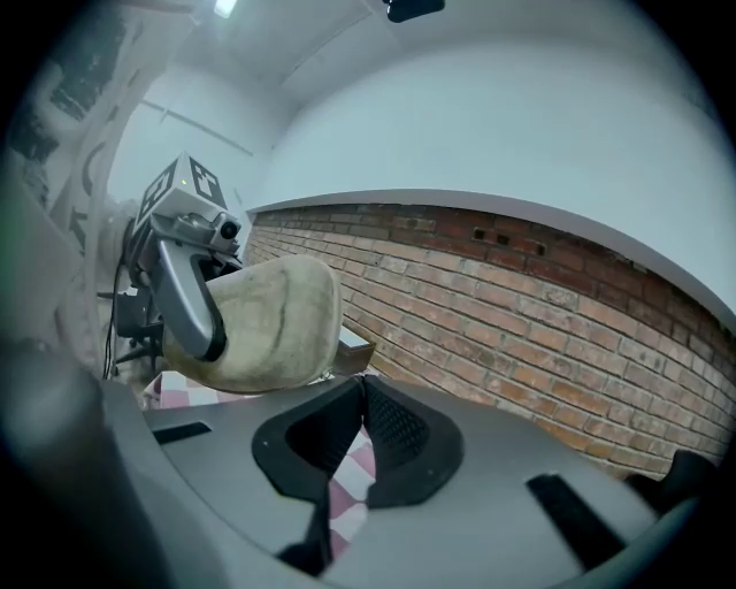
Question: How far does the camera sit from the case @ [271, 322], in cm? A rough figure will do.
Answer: 8

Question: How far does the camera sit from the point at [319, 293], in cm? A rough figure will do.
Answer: 9

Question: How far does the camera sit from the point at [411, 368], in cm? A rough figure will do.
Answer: 54

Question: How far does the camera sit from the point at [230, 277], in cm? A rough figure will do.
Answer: 10

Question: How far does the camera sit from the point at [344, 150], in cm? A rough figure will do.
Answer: 75

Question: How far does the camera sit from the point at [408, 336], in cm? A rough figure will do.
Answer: 56

